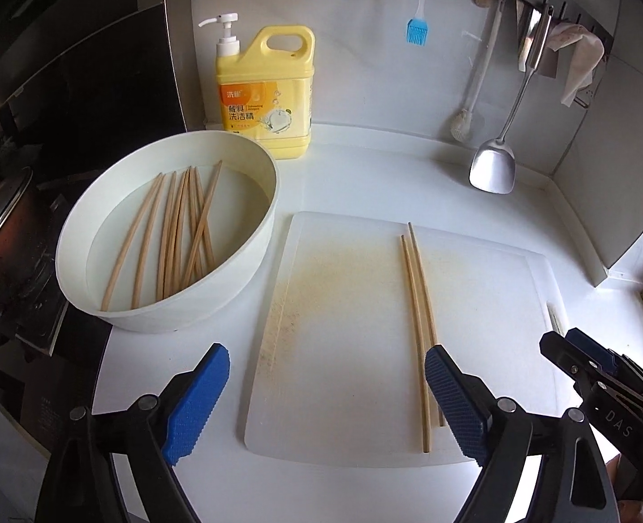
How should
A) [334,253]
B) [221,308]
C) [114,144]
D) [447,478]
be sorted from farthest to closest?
1. [114,144]
2. [334,253]
3. [221,308]
4. [447,478]

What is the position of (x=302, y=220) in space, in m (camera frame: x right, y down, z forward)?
(-0.024, -0.050, 0.335)

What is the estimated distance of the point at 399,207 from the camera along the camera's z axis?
37.6 centimetres

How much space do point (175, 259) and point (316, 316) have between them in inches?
6.49

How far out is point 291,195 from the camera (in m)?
0.38

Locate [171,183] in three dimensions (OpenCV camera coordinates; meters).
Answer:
(-0.221, -0.117, 0.352)

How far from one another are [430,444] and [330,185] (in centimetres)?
35.2

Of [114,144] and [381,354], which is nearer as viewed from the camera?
[381,354]

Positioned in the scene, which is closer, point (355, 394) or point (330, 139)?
point (355, 394)

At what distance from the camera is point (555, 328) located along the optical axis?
25.9 centimetres

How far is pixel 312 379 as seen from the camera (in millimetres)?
224

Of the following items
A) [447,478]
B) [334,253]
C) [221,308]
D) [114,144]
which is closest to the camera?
[447,478]

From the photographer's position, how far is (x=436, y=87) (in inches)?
14.56

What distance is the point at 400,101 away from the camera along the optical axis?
402 mm

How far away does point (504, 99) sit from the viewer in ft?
1.15

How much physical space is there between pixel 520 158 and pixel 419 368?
50.7 centimetres

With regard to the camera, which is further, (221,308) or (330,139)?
(330,139)

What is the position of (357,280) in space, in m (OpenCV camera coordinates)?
(0.038, 0.020, 0.286)

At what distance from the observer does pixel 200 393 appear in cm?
7.9

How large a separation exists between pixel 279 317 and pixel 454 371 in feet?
0.64

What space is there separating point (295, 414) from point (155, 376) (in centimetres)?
14.7

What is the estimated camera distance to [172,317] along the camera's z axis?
8.22 inches

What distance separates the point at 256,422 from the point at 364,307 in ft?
0.49
